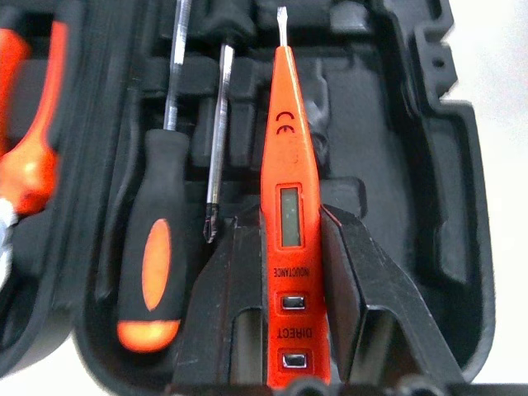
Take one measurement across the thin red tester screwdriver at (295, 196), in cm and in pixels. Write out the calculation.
Real span ~ 1.6 cm
Endpoints: (262, 198), (319, 196)
Span in pixels = sqrt((319 - 262)**2 + (198 - 196)**2) = 57 px
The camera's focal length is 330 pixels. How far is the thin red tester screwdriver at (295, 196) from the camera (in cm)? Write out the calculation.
Depth = focal length * real span / span in pixels = 330 * 1.6 / 57 = 9.3 cm
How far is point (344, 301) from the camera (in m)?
0.066
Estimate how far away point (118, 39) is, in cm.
13.5
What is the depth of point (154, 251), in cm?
10.5
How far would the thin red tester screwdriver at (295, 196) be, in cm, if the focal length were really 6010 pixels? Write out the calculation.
Depth = focal length * real span / span in pixels = 6010 * 1.6 / 57 = 168.7 cm
